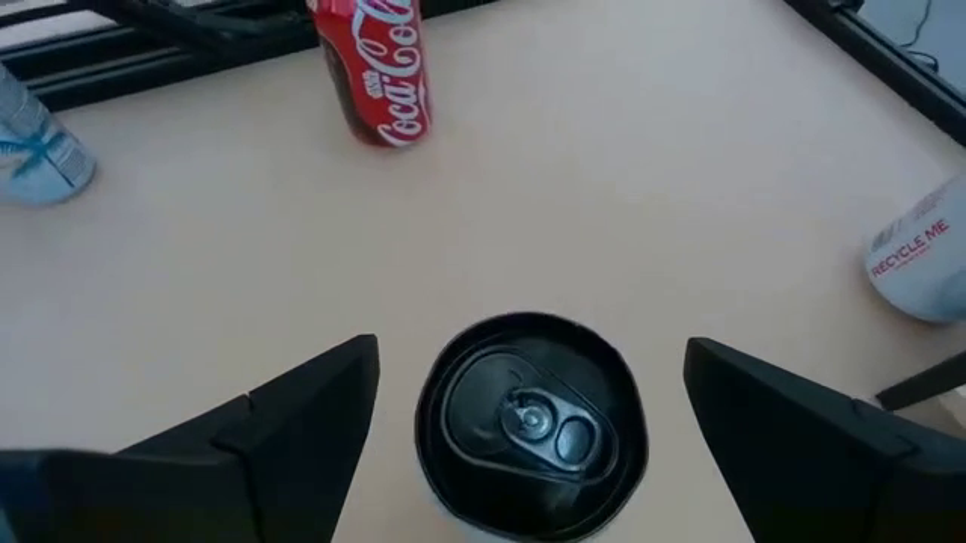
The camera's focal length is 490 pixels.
### If the tall white can at pixel (916, 249) is tapped gently on its right side as the camera sees it, so it shifts a bit, are the red cola can at pixel (370, 29) and the tall white can at pixel (916, 249) closer together or further apart afterwards?
Closer together.

### To shift a zoomed-in viewing window from the tall white can at pixel (916, 249) over to the red cola can at pixel (370, 29), would the window move right or left?
Left.

### Turn the image a quarter turn anticlockwise: which of the red cola can at pixel (370, 29) or the tall white can at pixel (916, 249) is then nearer the right-hand edge?
The tall white can.

### If y counts upward from the bottom of the image, does min(y of the tall white can at pixel (916, 249), y of the red cola can at pixel (370, 29)) equal the y of the tall white can at pixel (916, 249)?
Yes.

